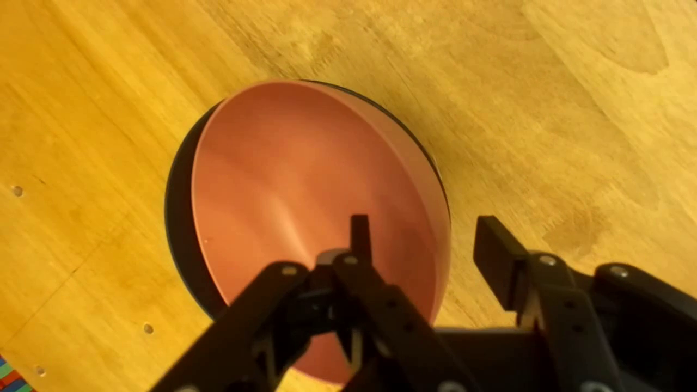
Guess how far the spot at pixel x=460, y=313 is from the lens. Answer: Along the camera's viewing axis, the spot at pixel x=460, y=313 is 300 mm out.
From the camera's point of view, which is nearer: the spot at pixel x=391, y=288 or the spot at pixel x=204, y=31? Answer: Of the spot at pixel x=391, y=288 and the spot at pixel x=204, y=31, the camera is closer to the spot at pixel x=391, y=288.
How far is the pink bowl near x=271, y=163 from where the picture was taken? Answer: Along the camera's viewing axis, the pink bowl near x=271, y=163 is 276 mm out.
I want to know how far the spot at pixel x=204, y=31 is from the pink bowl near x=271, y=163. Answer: Measured point to point, the spot at pixel x=204, y=31 and the pink bowl near x=271, y=163 are 106 mm apart.
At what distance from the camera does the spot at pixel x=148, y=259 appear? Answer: The distance from the camera to the spot at pixel x=148, y=259 is 336 mm.
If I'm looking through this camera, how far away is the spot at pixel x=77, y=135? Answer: The spot at pixel x=77, y=135 appears at a camera distance of 319 mm.
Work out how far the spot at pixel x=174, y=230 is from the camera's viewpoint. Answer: Seen from the camera, the spot at pixel x=174, y=230 lies at a depth of 253 mm.
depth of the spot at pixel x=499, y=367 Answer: The spot at pixel x=499, y=367 lies at roughly 84 mm from the camera.
